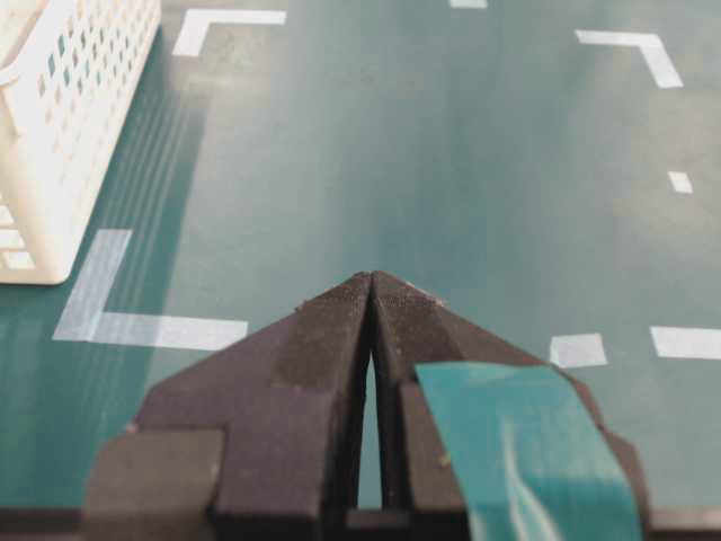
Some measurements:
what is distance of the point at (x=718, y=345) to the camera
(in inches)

Looks like 13 in.

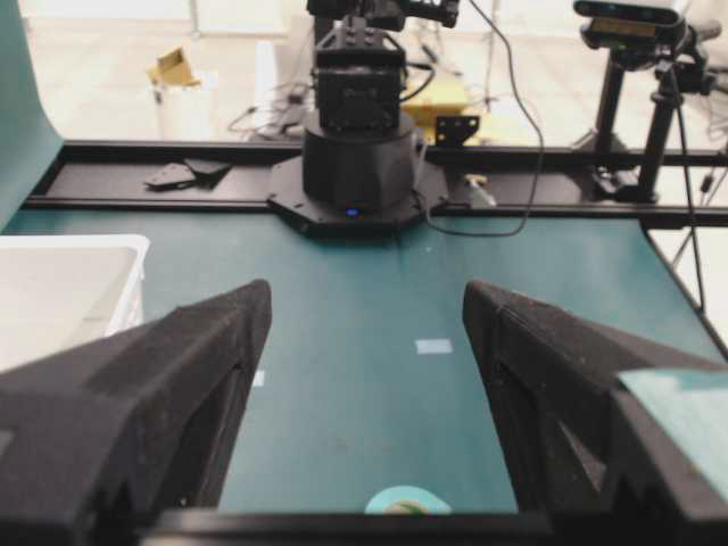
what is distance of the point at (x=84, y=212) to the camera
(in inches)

Looks like 32 in.

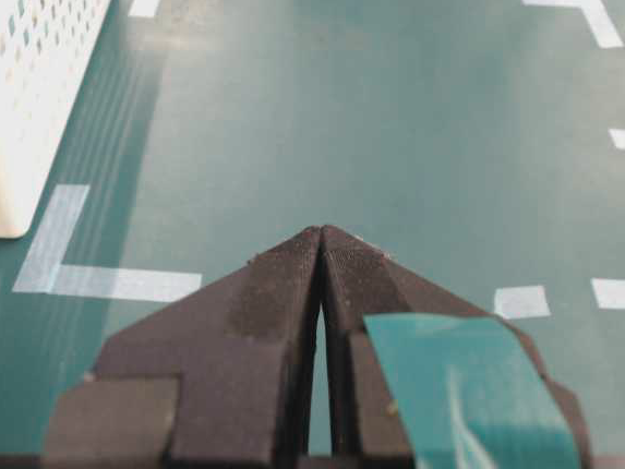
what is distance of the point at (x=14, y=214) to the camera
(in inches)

Looks like 13 in.

